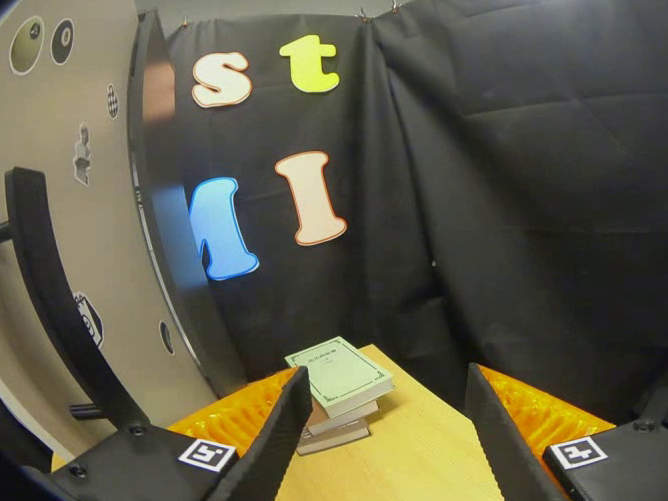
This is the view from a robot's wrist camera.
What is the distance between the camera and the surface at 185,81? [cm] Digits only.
75.1
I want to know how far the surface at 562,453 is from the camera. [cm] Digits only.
5.4
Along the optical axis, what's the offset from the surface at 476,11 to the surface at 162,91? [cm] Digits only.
-17.0
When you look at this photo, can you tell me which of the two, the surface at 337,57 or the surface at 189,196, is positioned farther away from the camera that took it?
surface at 337,57
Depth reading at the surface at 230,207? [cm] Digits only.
84.9
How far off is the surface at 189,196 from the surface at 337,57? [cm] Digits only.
73.3
